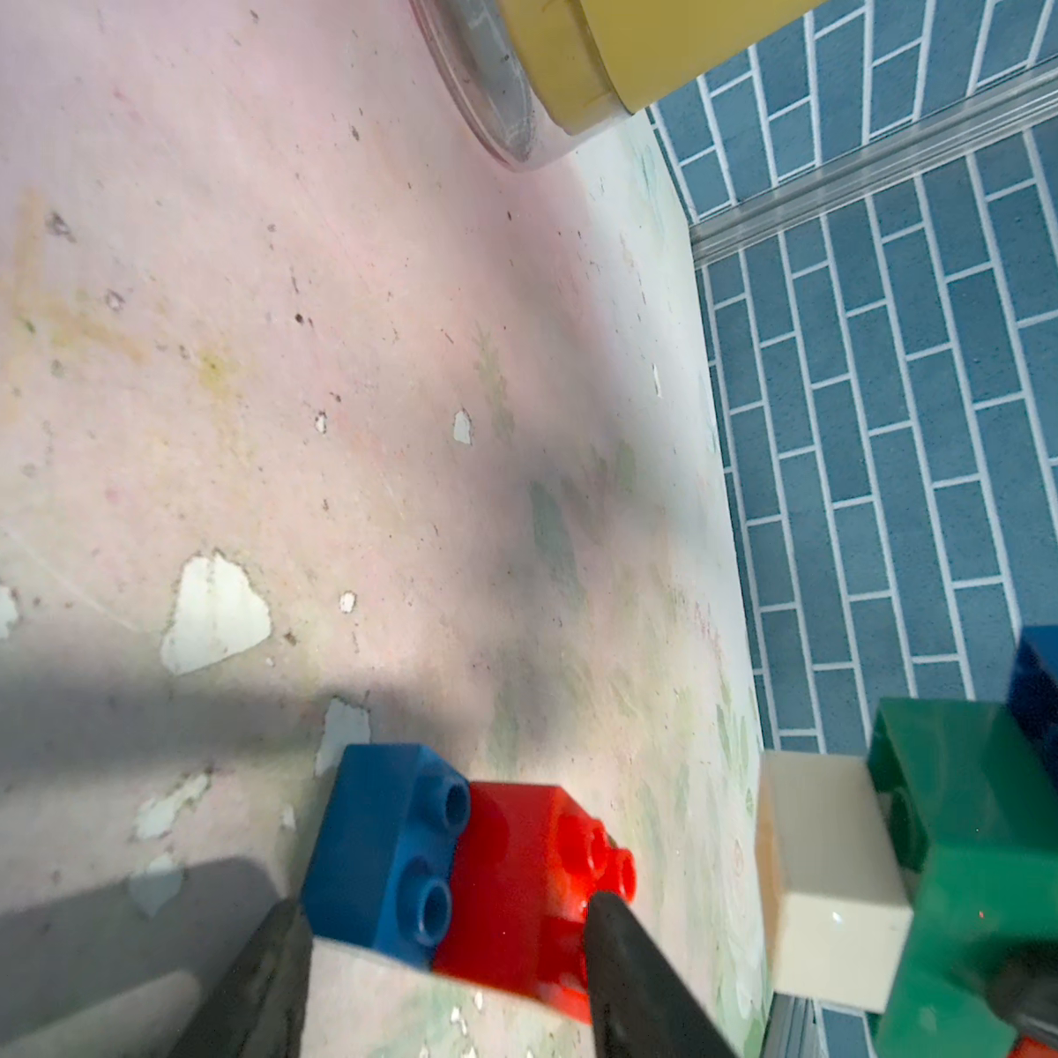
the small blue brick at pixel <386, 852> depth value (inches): 3.7
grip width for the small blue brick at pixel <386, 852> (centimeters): 2.4
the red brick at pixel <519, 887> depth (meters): 0.097
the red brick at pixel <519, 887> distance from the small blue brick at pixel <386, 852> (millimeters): 23
